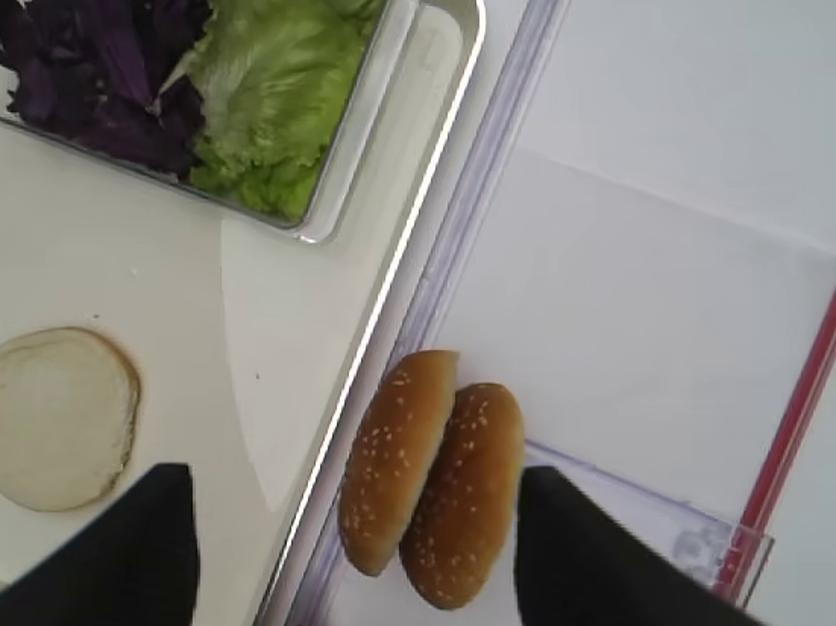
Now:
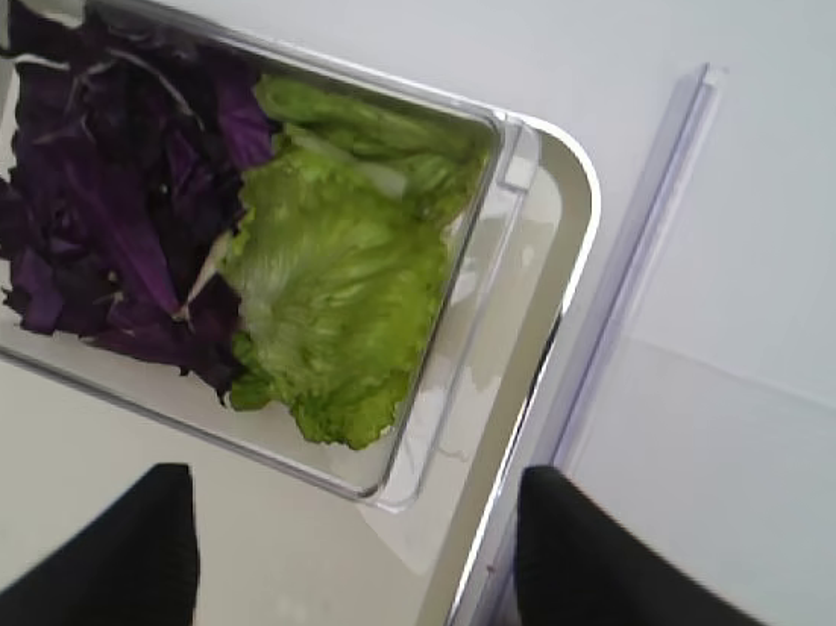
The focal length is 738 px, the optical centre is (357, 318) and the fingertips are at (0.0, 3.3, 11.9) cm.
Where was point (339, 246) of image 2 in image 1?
[283, 39]
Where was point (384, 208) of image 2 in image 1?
[317, 3]
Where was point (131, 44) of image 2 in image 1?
out of view
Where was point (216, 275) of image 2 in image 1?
[184, 76]
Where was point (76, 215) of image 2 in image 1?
[76, 20]
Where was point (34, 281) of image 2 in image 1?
[36, 82]
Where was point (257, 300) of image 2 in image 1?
[215, 101]
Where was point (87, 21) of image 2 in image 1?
out of view
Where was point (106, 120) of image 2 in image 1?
out of view
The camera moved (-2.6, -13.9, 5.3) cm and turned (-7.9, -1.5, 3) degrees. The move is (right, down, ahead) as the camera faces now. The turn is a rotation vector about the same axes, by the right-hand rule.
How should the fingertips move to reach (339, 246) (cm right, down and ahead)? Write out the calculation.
In image 1: (283, 39)
Lens distortion: small
Corrected for the turn = (283, 39) rotated by (7.9, 1.5, -3) degrees = (280, -79)
Parallax in y = -79 - 246 = -325 px
Pixels from centre = -79 - 318 = -397 px
Depth = (focal length × move down - pixels from centre × move ahead) / parallax = (738 × (-13.9) - (-397) × 5.3) / (-325) = (-10258.2 - (-2104.1)) / (-325) = -8154.1 / (-325) = 25.1 cm
Right of the camera = (x - centre x) × depth / focal length = (339 - 357) × 25.1 / 738 = -0.6 cm
Down from the camera = (y - centre y) × depth / focal length = (246 - 318) × 25.1 / 738 = -2.4 cm
From the fingertips = (right, down, depth) - fingertips = (-0.6, -2.4, 25.1) - (0.0, 3.3, 11.9) = (-0.6, -5.7, 13.2) cm
If I closed now, would that point be between the fingertips? no
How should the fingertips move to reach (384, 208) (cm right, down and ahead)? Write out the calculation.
In image 1: (317, 3)
Lens distortion: small
Corrected for the turn = (317, 3) rotated by (7.9, 1.5, -3) degrees = (314, -123)
Parallax in y = -123 - 208 = -331 px
Pixels from centre = -123 - 318 = -441 px
Depth = (focal length × move down - pixels from centre × move ahead) / parallax = (738 × (-13.9) - (-441) × 5.3) / (-331) = (-10258.2 - (-2337.3)) / (-331) = -7920.9 / (-331) = 23.9 cm
Right of the camera = (x - centre x) × depth / focal length = (384 - 357) × 23.9 / 738 = 0.9 cm
Down from the camera = (y - centre y) × depth / focal length = (208 - 318) × 23.9 / 738 = -3.6 cm
From the fingertips = (right, down, depth) - fingertips = (0.9, -3.6, 23.9) - (0.0, 3.3, 11.9) = (0.9, -6.9, 12.0) cm
If I closed now, would that point be between the fingertips? no
